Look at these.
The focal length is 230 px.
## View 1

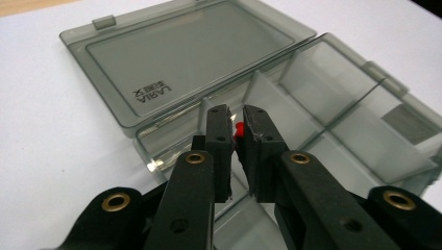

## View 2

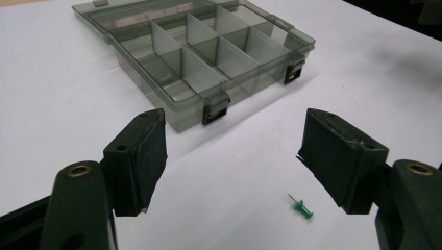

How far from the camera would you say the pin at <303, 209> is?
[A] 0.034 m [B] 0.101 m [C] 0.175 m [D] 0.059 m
[C] 0.175 m
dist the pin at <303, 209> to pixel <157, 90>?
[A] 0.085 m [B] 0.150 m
[B] 0.150 m
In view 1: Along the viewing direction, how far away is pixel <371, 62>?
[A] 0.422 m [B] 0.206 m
[B] 0.206 m
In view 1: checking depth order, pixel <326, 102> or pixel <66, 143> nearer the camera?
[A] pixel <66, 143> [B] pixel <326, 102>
[A] pixel <66, 143>
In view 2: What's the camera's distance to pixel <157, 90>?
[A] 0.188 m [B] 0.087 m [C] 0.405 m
[A] 0.188 m
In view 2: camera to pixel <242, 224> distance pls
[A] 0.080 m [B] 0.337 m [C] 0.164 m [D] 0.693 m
[C] 0.164 m
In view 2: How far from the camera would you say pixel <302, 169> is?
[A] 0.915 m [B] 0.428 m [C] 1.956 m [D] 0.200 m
[D] 0.200 m
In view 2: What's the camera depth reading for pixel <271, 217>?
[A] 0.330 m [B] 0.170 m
[B] 0.170 m
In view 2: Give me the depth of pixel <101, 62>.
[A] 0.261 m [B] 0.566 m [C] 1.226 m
[A] 0.261 m
